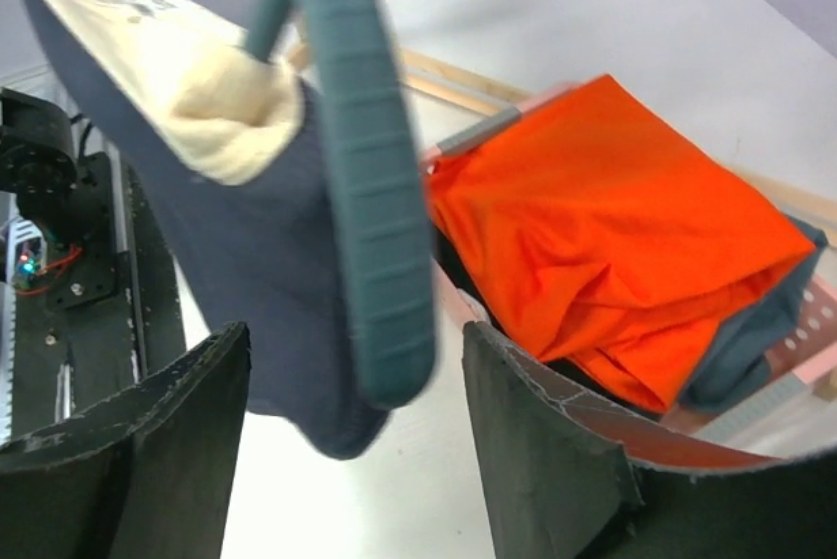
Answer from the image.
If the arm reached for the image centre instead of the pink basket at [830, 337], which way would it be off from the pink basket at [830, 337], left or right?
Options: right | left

left

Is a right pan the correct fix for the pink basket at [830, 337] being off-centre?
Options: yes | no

yes

